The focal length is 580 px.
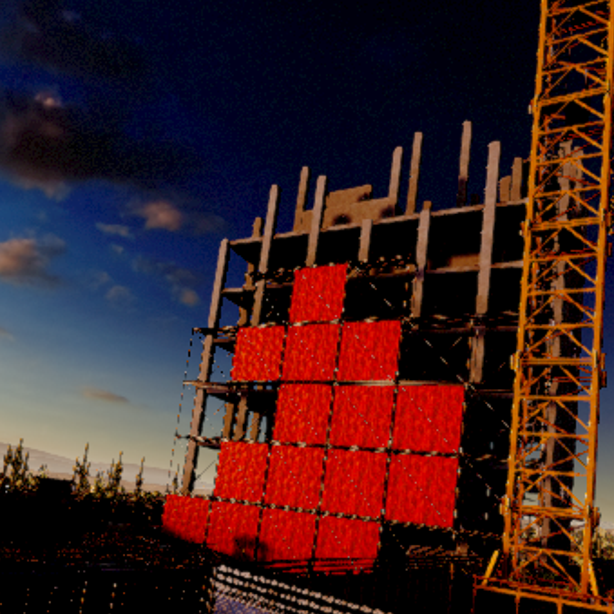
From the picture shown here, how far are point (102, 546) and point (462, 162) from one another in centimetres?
3886

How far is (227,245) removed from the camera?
46.9 meters

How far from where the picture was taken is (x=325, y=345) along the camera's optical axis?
122 feet

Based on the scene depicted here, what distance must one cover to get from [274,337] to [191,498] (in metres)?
12.4

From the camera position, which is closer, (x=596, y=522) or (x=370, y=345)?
(x=596, y=522)

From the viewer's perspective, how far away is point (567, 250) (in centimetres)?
2362

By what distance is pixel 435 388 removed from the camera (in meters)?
32.8

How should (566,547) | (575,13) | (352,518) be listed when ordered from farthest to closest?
(566,547) → (352,518) → (575,13)

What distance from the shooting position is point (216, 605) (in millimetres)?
8172

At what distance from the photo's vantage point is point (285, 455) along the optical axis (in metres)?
35.5

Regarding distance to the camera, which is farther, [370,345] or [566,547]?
[566,547]

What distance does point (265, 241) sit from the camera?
4510 cm

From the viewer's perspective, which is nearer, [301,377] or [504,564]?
[504,564]

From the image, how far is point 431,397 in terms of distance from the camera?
32688 mm

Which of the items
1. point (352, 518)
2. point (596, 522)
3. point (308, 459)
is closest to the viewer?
point (596, 522)

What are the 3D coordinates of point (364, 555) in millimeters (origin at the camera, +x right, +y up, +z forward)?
(3305, -14041, 30875)

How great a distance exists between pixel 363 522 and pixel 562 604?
16.4 metres

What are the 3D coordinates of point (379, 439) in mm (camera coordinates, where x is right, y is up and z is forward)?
(4207, -7818, 33048)

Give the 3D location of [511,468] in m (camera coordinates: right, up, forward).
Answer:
(6.89, -5.51, 19.18)

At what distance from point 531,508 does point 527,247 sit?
30.3 feet

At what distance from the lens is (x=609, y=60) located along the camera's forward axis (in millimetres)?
23241

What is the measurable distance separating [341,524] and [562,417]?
1479 centimetres

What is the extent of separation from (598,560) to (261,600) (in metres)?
30.9
